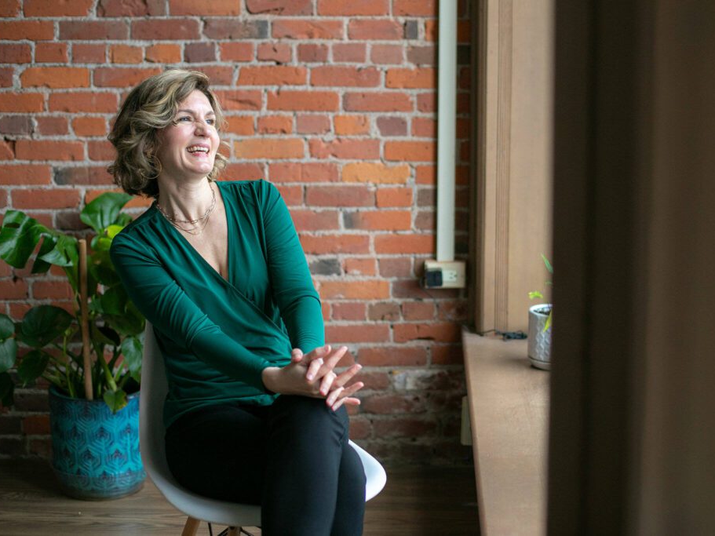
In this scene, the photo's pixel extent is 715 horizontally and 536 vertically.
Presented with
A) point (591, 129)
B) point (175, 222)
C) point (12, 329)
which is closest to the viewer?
point (591, 129)

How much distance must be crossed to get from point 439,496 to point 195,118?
5.05 ft

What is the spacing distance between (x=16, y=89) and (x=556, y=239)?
2.92 metres

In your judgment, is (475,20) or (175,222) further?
(475,20)

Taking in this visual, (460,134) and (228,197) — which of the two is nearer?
(228,197)

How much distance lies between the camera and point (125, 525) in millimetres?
2507

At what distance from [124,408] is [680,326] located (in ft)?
8.60

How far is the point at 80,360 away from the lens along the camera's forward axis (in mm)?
2772

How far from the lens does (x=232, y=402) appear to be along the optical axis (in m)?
1.79

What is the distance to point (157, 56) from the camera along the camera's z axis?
277 centimetres

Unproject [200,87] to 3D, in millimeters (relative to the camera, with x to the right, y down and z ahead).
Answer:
(-401, -461, 2022)

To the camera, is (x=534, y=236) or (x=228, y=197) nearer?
(x=228, y=197)

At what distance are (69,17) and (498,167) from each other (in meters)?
1.57

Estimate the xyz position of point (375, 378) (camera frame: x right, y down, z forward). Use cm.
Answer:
(7, 41, 292)

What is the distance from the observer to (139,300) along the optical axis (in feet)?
6.03

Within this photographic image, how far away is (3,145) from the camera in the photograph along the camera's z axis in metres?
2.82

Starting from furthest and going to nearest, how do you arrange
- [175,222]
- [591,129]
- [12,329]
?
[12,329]
[175,222]
[591,129]

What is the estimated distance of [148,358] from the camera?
191 cm

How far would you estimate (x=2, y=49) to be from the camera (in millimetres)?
2763

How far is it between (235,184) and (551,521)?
188 cm

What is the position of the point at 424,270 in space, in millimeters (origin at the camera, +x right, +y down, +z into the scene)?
(241, 8, 2825)

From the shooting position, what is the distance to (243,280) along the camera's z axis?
189 centimetres

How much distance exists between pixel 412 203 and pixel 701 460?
2.64 m
